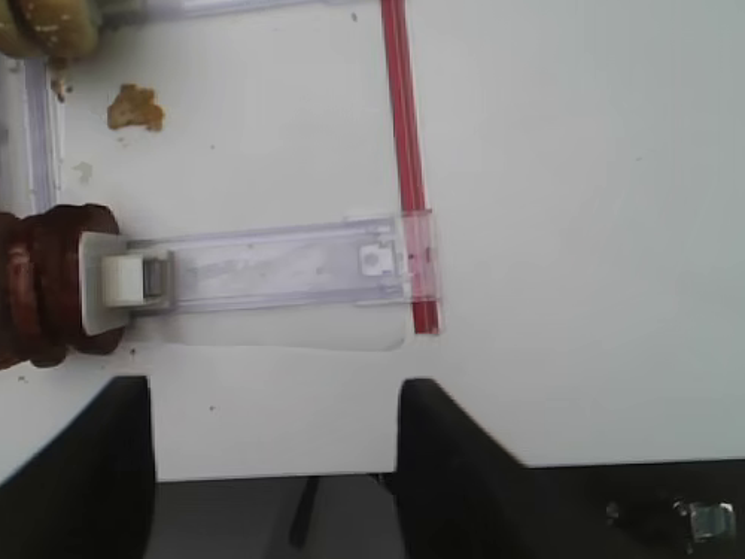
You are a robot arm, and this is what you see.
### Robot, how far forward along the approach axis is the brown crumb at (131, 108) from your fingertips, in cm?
22.2 cm.

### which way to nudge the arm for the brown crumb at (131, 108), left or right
Left.

